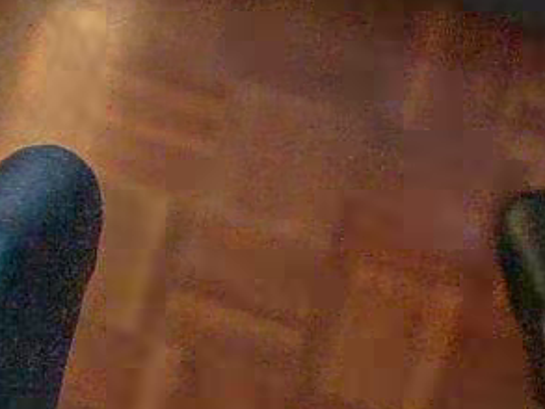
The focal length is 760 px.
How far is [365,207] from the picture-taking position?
662 mm

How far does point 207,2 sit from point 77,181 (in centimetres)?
60.0

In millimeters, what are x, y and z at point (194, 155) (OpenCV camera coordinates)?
(-70, -44, 669)

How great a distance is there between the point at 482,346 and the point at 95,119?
1.302 ft

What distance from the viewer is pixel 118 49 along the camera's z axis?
2.213 feet

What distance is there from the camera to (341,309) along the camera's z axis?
665mm

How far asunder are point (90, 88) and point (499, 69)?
36.6 cm

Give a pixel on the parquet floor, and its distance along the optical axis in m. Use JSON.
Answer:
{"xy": [250, 274], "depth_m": 0.671}

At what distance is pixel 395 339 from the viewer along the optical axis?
25.99 inches

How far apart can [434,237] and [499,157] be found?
91 millimetres

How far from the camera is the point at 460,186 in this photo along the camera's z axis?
65.4 cm

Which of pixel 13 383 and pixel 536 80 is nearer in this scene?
pixel 13 383

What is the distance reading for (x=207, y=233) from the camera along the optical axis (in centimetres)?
67.0

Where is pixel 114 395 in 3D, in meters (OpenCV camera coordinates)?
(-0.140, 0.169, 0.675)

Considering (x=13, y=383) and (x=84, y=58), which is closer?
(x=13, y=383)

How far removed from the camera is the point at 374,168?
661 millimetres

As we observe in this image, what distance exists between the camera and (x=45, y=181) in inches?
3.55
